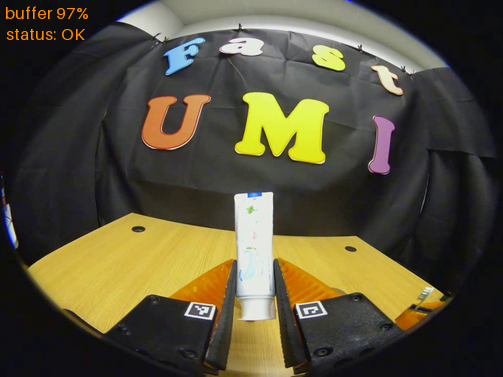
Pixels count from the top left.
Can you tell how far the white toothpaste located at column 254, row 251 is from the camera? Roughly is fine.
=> Looks like 12 centimetres.
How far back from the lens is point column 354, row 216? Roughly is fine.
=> Somewhere near 62 centimetres.
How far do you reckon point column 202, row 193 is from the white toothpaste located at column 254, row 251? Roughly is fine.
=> 50 centimetres or so.
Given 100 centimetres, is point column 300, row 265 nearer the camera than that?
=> yep
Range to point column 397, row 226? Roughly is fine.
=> Looks like 54 centimetres.
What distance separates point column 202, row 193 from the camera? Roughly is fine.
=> I'd estimate 59 centimetres.
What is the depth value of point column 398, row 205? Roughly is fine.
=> The camera is 54 centimetres from point column 398, row 205.
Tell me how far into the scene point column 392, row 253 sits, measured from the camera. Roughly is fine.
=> Close to 55 centimetres.
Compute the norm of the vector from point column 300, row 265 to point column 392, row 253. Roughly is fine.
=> 59 centimetres
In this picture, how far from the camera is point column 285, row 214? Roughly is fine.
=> Roughly 61 centimetres.
